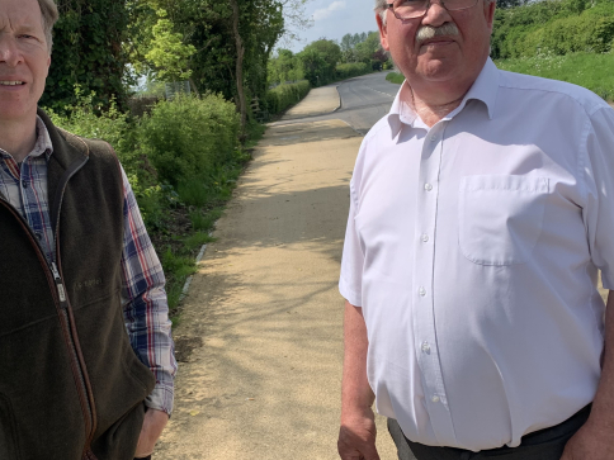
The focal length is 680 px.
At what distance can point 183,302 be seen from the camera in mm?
6839

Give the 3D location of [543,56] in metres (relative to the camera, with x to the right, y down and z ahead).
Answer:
(15.01, -11.08, 43.92)

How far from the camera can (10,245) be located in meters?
1.61

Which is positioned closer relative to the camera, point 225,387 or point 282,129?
point 225,387

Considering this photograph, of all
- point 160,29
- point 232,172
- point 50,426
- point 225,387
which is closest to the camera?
point 50,426

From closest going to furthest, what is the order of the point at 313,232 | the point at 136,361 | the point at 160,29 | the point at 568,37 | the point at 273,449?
the point at 136,361 → the point at 273,449 → the point at 313,232 → the point at 160,29 → the point at 568,37

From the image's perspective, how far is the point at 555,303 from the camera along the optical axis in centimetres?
163

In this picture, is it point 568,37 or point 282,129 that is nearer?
point 282,129

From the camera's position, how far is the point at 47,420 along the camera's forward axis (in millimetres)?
1651

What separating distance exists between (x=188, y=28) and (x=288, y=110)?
20.7 m

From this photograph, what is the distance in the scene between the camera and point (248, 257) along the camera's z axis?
8.43m

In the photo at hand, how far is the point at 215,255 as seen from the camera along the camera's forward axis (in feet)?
28.7

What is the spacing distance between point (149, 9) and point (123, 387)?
39.1ft

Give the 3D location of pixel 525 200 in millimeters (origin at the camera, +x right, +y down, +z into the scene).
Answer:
(514, -69, 1629)

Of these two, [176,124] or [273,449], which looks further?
[176,124]

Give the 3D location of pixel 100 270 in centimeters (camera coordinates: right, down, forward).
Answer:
(-56, 11, 180)

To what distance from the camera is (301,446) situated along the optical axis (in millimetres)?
3989

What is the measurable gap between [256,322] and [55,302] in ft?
14.7

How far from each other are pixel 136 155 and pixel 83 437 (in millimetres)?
7782

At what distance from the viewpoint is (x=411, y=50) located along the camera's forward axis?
1909 millimetres

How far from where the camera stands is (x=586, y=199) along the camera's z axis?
1626 millimetres

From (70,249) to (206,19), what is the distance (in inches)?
1073

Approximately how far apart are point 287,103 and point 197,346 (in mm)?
45495
